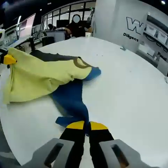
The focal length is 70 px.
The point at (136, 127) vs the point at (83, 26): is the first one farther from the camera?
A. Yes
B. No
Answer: B. No
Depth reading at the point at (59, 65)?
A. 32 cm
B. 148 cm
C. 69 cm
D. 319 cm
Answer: A. 32 cm
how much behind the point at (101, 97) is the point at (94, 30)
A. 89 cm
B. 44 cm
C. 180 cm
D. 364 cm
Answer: C. 180 cm
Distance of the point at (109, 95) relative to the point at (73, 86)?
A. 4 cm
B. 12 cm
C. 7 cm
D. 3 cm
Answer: B. 12 cm
